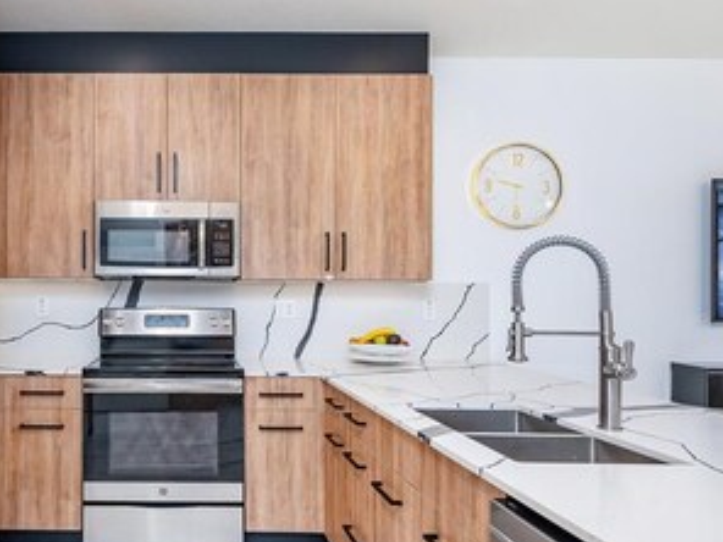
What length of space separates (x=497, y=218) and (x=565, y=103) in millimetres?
738

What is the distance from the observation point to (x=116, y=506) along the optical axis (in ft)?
10.1

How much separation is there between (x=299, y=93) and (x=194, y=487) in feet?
6.40

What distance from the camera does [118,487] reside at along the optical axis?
3097mm

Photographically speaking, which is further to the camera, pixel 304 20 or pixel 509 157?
pixel 509 157

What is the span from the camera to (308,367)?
11.9ft

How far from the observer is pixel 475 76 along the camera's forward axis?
164 inches

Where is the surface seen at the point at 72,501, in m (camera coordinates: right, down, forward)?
(-1.35, 1.08, 3.11)

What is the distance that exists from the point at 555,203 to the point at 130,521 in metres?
2.80

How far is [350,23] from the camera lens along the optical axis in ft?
11.5

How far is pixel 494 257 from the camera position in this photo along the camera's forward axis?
4.14 metres

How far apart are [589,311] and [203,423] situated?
2.29 m

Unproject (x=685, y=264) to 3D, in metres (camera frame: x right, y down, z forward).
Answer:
(1.72, -0.02, 4.36)

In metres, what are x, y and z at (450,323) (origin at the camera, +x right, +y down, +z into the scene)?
(0.45, 0.29, 4.02)

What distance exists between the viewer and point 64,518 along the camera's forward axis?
10.1ft

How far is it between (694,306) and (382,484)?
2702 mm

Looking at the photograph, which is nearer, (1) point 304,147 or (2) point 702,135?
(1) point 304,147

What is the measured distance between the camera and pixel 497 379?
311 centimetres

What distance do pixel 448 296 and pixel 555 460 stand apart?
206cm

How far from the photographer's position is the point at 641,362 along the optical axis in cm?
425
